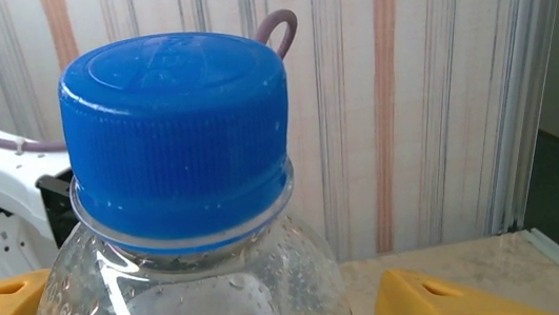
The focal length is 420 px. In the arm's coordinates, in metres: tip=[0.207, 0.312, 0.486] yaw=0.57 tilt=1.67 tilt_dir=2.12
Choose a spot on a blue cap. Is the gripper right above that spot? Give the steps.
Blue cap: at (175, 141)
Where the gripper would land: (222, 288)
Error right in the picture ≈ -0.002 m
Error up in the picture ≈ -0.016 m (as if seen from straight overhead; perspective puts the point's pixel above the landing spot)
Picture right, in the arm's axes = (cos(yaw), sin(yaw)) = (cos(0.57), sin(0.57)) = (0.842, 0.540)
Picture up, in the arm's axes = (-sin(yaw), cos(yaw)) = (-0.540, 0.842)
Move = error right × picture right + error up × picture up = -0.002 × (0.842, 0.540) + (-0.016) × (-0.540, 0.842) = (0.007, -0.015) m
Goal = tip + move = (0.207, 0.312) + (0.007, -0.015) = (0.214, 0.297) m
Distance to move = √(0.007² + (-0.015)²) = 0.017 m
Lined up (within 0.02 m)? 0.017 < 0.02, so yes
